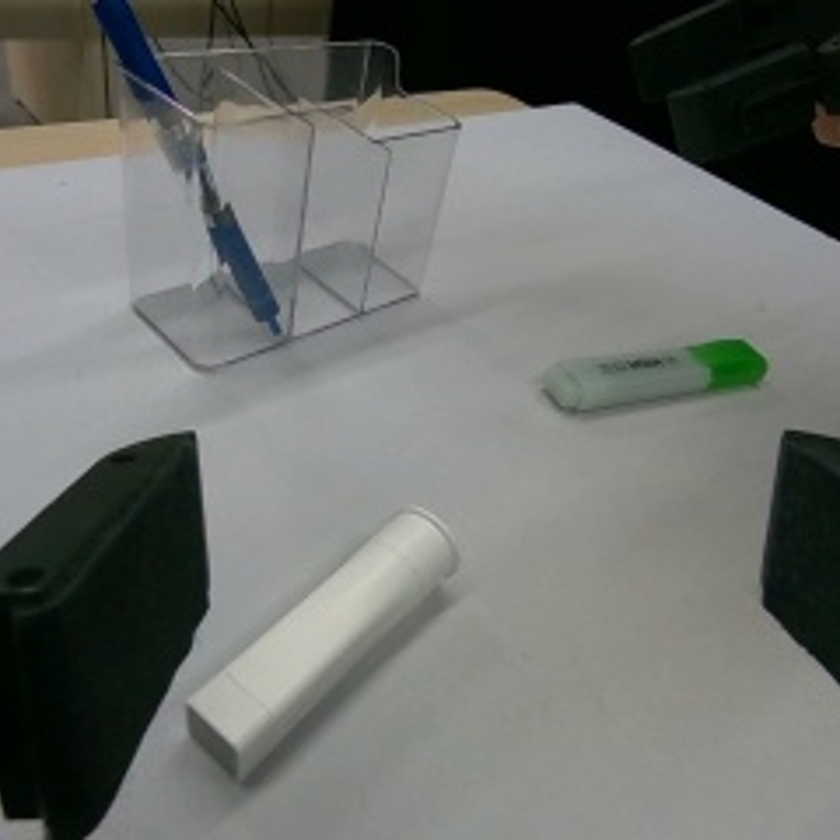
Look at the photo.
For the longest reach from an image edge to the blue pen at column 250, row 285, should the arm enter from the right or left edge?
Right
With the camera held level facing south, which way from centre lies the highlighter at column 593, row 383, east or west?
West
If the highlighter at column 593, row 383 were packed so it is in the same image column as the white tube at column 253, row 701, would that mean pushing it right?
No
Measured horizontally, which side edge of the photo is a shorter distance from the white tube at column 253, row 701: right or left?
Left
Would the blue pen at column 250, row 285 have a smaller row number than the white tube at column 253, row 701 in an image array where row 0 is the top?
Yes
